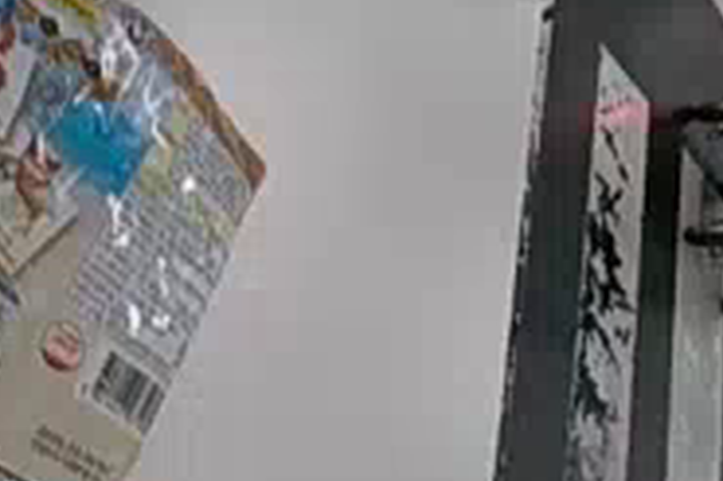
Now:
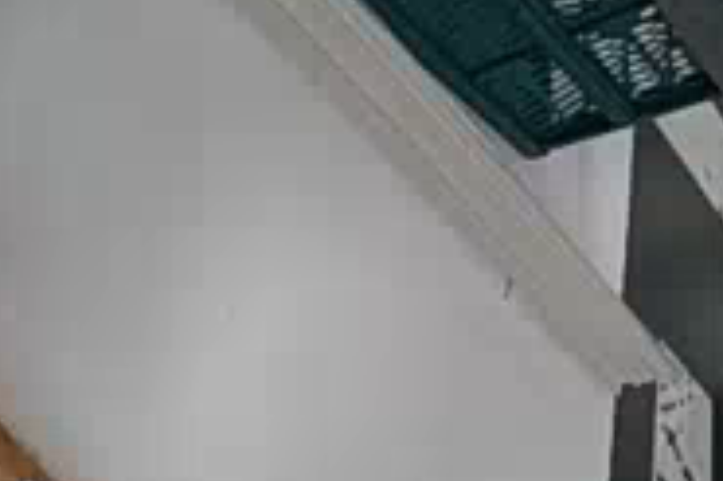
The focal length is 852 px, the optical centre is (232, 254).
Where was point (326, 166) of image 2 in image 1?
out of view
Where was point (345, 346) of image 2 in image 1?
out of view
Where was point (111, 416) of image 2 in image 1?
out of view
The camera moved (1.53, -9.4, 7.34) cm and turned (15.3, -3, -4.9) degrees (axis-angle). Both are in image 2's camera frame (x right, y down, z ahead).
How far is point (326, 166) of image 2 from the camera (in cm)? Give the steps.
In image 1: out of view, so can't triangulate
Estimated depth ~ 41.9 cm
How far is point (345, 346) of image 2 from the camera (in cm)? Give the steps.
In image 1: out of view, so can't triangulate
Estimated depth ~ 39.9 cm
